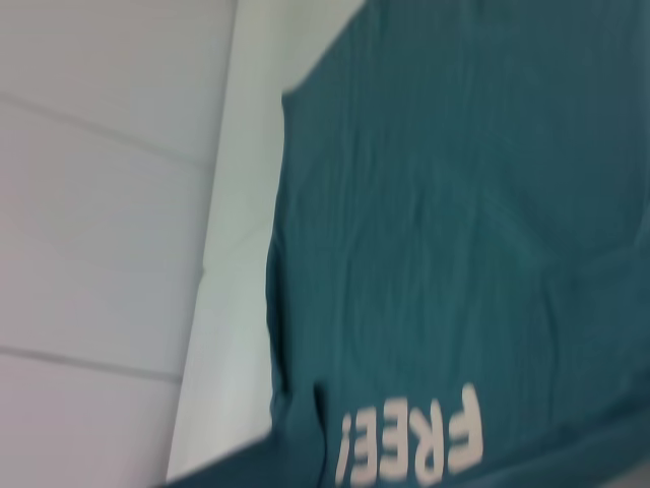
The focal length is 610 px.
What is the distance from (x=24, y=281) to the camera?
3.090 feet

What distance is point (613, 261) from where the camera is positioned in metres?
0.324

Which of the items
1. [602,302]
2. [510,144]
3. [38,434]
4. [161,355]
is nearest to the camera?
[602,302]

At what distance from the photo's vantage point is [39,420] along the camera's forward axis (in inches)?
35.28

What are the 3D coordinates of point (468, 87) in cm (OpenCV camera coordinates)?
(10.8, -12.4, 48.4)

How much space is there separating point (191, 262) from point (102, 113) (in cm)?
30.5

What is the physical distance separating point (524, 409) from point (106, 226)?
839 mm

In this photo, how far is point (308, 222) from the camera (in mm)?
701

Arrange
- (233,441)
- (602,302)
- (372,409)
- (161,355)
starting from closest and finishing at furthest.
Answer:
(602,302) < (372,409) < (233,441) < (161,355)

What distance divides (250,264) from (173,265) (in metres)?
0.281

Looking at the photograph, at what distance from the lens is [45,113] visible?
1.041 metres

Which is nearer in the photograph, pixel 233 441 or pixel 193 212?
pixel 233 441

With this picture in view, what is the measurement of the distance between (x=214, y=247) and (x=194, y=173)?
200mm

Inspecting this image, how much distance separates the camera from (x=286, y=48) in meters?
0.933

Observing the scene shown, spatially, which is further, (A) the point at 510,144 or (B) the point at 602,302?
(A) the point at 510,144

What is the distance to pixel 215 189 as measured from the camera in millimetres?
1096

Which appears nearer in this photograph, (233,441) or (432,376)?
(432,376)

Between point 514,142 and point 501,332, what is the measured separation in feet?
0.430

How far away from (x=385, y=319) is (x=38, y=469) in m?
0.641

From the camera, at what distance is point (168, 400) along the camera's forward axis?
3.287 ft

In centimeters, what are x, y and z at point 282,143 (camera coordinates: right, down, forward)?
(-6.5, -14.1, 84.2)

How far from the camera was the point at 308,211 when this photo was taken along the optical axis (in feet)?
2.321

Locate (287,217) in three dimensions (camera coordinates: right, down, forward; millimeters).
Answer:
(-52, -37, 753)
